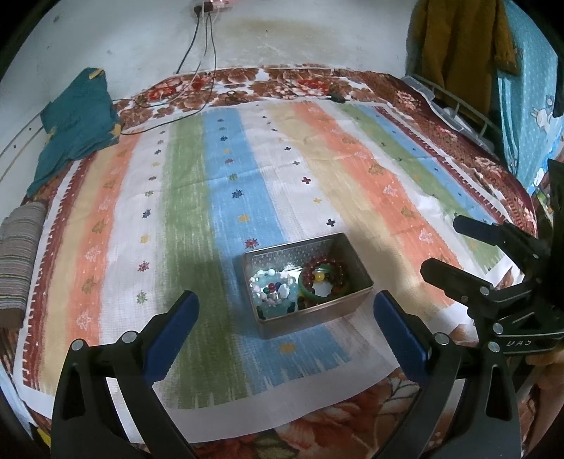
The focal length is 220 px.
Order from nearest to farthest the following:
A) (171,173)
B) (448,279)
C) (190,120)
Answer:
1. (448,279)
2. (171,173)
3. (190,120)

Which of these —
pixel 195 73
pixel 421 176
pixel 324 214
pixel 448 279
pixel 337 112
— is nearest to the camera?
pixel 448 279

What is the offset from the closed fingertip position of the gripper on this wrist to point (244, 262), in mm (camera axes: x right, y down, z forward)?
(-49, 0, 125)

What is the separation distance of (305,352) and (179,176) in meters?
0.423

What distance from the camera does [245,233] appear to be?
0.355 metres

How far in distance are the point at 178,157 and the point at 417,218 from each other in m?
0.579

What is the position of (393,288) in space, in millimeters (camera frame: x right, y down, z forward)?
(167, 85, 298)

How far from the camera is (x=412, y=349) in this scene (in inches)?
2.60

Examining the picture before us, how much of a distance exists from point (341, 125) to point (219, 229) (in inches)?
20.62

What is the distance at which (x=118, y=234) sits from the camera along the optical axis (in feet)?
1.064

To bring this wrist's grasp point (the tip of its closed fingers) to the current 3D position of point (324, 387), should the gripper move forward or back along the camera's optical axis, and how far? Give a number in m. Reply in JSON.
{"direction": "forward", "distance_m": 0.048}

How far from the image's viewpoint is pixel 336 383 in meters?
0.181

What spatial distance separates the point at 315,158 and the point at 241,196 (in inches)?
8.19

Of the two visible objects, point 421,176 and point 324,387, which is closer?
point 324,387

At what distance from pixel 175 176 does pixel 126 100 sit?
0.715m

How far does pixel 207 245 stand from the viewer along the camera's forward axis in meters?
0.331

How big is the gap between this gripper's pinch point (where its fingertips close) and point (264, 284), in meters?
0.169

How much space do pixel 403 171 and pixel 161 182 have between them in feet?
1.980

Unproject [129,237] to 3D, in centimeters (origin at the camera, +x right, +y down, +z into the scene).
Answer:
(-28.8, 0.8, 32.4)

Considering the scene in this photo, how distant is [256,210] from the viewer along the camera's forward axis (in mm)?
386

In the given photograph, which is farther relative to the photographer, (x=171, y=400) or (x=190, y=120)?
(x=190, y=120)

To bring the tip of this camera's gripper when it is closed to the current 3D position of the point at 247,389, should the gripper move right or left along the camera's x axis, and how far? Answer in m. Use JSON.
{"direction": "left", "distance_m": 0.043}

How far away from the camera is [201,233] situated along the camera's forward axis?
344mm

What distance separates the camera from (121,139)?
20.99 inches

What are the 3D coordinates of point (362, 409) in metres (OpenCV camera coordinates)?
(0.076, 0.173, 0.151)

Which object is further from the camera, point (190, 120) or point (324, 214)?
point (190, 120)

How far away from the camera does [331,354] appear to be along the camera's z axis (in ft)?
0.723
